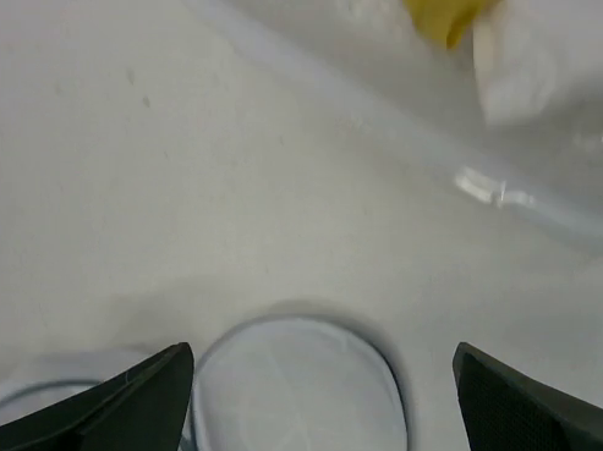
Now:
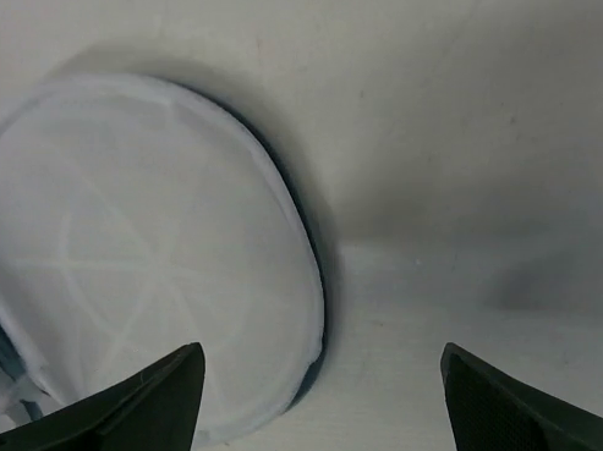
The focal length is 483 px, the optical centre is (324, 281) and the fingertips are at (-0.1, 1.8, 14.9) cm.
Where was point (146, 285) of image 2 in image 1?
[289, 433]
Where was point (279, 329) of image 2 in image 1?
out of view
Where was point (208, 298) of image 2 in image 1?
[331, 446]
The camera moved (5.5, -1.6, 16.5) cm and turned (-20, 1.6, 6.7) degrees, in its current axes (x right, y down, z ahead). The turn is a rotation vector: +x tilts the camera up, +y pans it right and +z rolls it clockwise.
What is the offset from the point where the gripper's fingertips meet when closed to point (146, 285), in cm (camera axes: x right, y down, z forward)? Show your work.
Match in image 1: (289, 433)
Lens distortion: small
Without the rotation = (289, 433) rotated by (20, -1.6, -6.7) degrees = (285, 264)
Shift in x = 285 - 146 = 139 px
Pixels from centre = 285 - 324 = -39 px
Depth = (focal length * move right - pixels from centre * move ahead) / shift = (483 * 5.5 - (-39) * 16.5) / 139 = (2656.5 - (-643.5)) / 139 = 3300 / 139 = 23.7 cm
Right of the camera = (x - centre x) * depth / focal length = (146 - 324) * 23.7 / 483 = -8.7 cm
Down from the camera = (y - centre y) * depth / focal length = (285 - 281) * 23.7 / 483 = 0.2 cm
Offset = (right, down, depth) - fingertips = (-8.7, 0.2, 23.7) - (-0.1, 1.8, 14.9) = (-8.6, -1.6, 8.8) cm
Between the fingers? no
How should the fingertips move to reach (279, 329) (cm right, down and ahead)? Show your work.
Match in image 1: out of view, so can't triangulate
Estimated depth ≈ 21.3 cm
Right of the camera = (x - centre x) * depth / focal length = (279 - 324) * 21.3 / 483 = -2.0 cm
Down from the camera = (y - centre y) * depth / focal length = (329 - 281) * 21.3 / 483 = 2.1 cm
Offset = (right, down, depth) - fingertips = (-2.0, 2.1, 21.3) - (-0.1, 1.8, 14.9) = (-1.9, 0.3, 6.4) cm
Between the fingers? no
